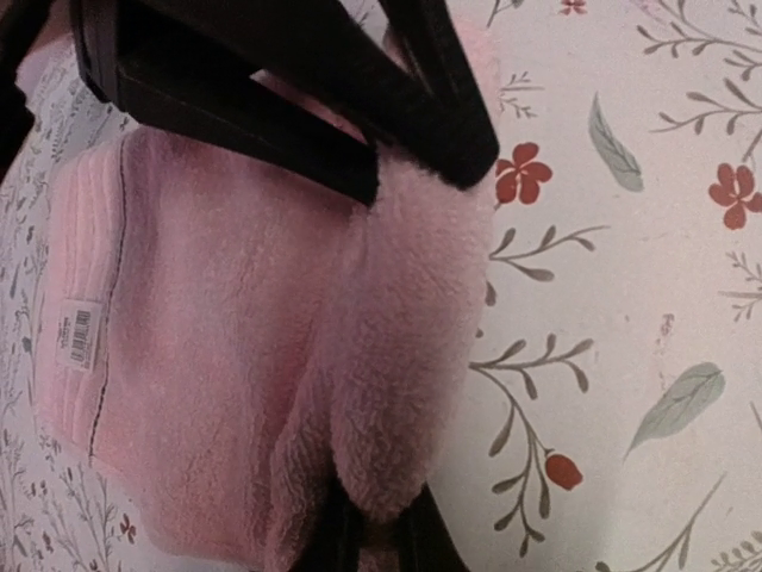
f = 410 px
If a crop mistakenly cut the white tag at <77, 324> out of the photo, which half was kept, left or right? Answer: Right
In the camera image, which side of the white tag at <77, 324>, left or right, is the one farther from the gripper? Answer: Left
